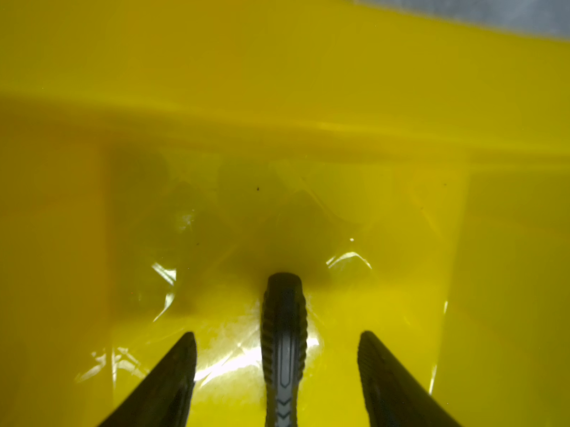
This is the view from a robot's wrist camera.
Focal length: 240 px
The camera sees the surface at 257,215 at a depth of 10 cm.
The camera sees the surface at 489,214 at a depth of 10 cm.
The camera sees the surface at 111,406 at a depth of 11 cm.
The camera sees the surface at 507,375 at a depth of 9 cm.
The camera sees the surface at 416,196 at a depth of 11 cm.
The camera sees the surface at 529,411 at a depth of 9 cm.
